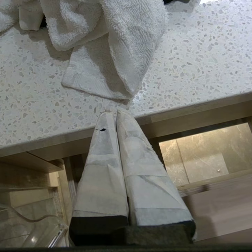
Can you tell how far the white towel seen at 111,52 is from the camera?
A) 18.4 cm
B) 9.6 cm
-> A
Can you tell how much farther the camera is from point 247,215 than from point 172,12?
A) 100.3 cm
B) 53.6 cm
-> B
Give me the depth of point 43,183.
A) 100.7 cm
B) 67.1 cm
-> B
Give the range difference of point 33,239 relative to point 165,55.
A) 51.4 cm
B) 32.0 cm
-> B
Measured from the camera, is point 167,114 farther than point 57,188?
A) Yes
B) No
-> B
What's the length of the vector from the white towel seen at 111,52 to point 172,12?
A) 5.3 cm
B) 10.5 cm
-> B
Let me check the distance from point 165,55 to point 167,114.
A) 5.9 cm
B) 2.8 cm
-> A
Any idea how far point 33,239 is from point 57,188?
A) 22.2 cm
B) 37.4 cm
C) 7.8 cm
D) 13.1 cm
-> B
